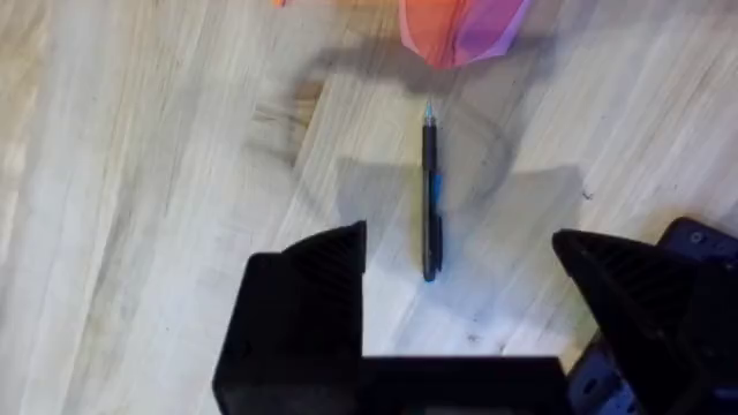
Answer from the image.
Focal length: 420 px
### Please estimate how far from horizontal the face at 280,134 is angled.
0°

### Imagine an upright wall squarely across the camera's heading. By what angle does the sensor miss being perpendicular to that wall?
16°

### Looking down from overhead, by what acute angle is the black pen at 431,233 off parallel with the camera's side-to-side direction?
88°

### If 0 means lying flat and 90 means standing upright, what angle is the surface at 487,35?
66°

